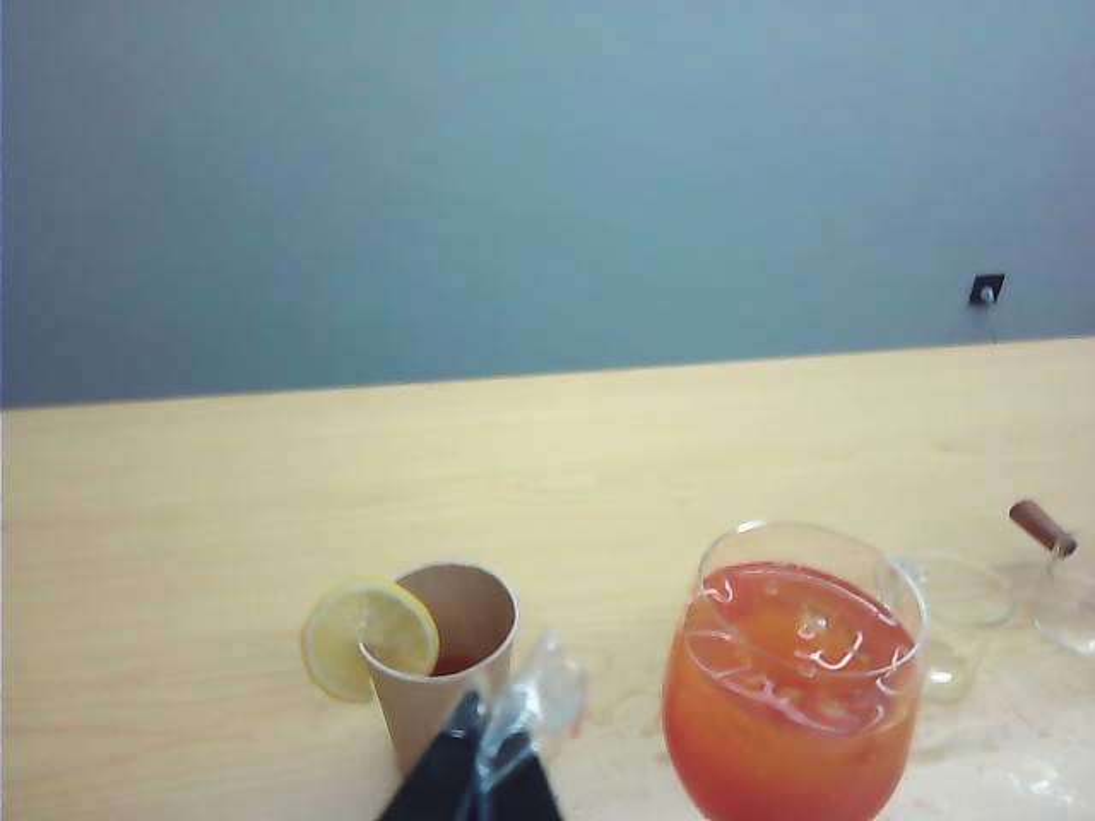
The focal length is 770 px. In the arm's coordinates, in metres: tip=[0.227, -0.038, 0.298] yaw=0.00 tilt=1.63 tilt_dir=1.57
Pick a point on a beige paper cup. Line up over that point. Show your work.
Beige paper cup: at (473, 606)
Spot straight below the gripper: below the image
Error right in the image ≈ -0.044 m
Error up in the image ≈ 0.245 m
Image right, in the arm's axes = (cos(yaw), sin(yaw)) = (cos(0.00), sin(0.00)) = (1.000, 0.000)
Image up, in the arm's axes = (-sin(yaw), cos(yaw)) = (0.000, 1.000)
Move = error right × image right + error up × image up = -0.044 × (1.000, 0.000) + 0.245 × (0.000, 1.000) = (-0.044, 0.245) m
New position = tip + move = (0.227, -0.038) + (-0.044, 0.245) = (0.183, 0.207) m
Length of the move = √((-0.044)² + 0.245²) = 0.249 m
Already lined up (within 0.02 m)? 0.249 ≥ 0.02, so no
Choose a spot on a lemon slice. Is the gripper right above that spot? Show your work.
Lemon slice: at (373, 614)
Spot straight below the gripper: below the image
Error right in the image ≈ -0.083 m
Error up in the image ≈ 0.209 m
Image right, in the arm's axes = (cos(yaw), sin(yaw)) = (cos(0.00), sin(0.00)) = (1.000, 0.000)
Image up, in the arm's axes = (-sin(yaw), cos(yaw)) = (0.000, 1.000)
Move = error right × image right + error up × image up = -0.083 × (1.000, 0.000) + 0.209 × (0.000, 1.000) = (-0.083, 0.209) m
New position = tip + move = (0.227, -0.038) + (-0.083, 0.209) = (0.144, 0.171) m
Length of the move = √((-0.083)² + 0.209²) = 0.225 m
Lined up (within 0.02 m)? 0.225 ≥ 0.02, so no
